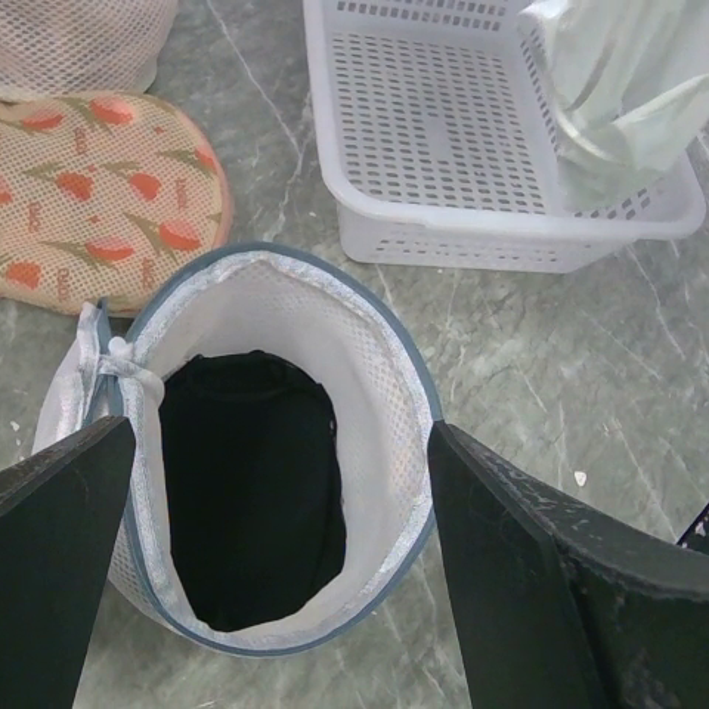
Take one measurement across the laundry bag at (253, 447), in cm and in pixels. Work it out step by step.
Physical span ≈ 15.7 cm
Edge pixels: (162, 288), (354, 622)
Span in pixels = √((354 - 162)² + (622 - 288)²) = 385 px
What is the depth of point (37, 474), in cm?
10.4
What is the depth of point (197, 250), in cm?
41.9
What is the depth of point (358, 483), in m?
0.35
